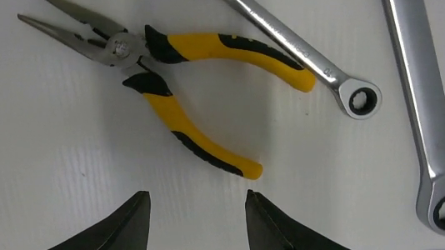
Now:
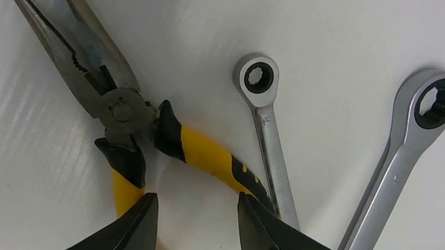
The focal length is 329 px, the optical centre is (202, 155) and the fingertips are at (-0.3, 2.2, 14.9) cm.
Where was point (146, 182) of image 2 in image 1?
[171, 90]
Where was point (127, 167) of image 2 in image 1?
[152, 85]
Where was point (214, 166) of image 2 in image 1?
[208, 49]
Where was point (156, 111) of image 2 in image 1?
[142, 35]
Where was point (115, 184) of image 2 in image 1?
[151, 103]
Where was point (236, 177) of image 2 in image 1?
[230, 46]
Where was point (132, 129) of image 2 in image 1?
[136, 58]
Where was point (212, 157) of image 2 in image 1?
[203, 44]
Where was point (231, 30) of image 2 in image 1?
out of view
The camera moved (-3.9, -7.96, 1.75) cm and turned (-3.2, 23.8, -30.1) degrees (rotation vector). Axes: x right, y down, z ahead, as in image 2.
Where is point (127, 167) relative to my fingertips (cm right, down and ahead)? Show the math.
Same point in image 1: (152, 85)
Lens distortion: small
Without the rotation = (152, 85) rotated by (3.2, -23.8, 30.1) degrees = (56, -2)
Disparity in y = -2 - 167 = -169 px
Pixels from centre = -2 - 155 = -157 px
Depth = (focal length · move down - pixels from centre · move ahead) / disparity = (329 · (-7.96) - (-157) · 1.75) / (-169) = (-2618.84 - (-274.75)) / (-169) = -2344.09 / (-169) = 13.9 cm
Right of the camera = (x - centre x) · depth / focal length = (127 - 202) · 13.9 / 329 = -3.2 cm
Down from the camera = (y - centre y) · depth / focal length = (167 - 155) · 13.9 / 329 = 0.5 cm
From the fingertips = (right, down, depth) - fingertips = (-3.2, 0.5, 13.9) - (-0.3, 2.2, 14.9) = (-2.9, -1.7, -1.0) cm
Between the fingers? no
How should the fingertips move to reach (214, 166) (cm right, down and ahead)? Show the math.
Same point in image 1: (208, 49)
Lens distortion: small
Without the rotation = (208, 49) rotated by (3.2, -23.8, 30.1) degrees = (133, 6)
Disparity in y = 6 - 166 = -160 px
Pixels from centre = 6 - 155 = -149 px
Depth = (focal length · move down - pixels from centre · move ahead) / disparity = (329 · (-7.96) - (-149) · 1.75) / (-160) = (-2618.84 - (-260.75)) / (-160) = -2358.09 / (-160) = 14.7 cm
Right of the camera = (x - centre x) · depth / focal length = (214 - 202) · 14.7 / 329 = 0.5 cm
Down from the camera = (y - centre y) · depth / focal length = (166 - 155) · 14.7 / 329 = 0.5 cm
From the fingertips = (right, down, depth) - fingertips = (0.5, 0.5, 14.7) - (-0.3, 2.2, 14.9) = (0.8, -1.7, -0.2) cm
Between the fingers? maybe
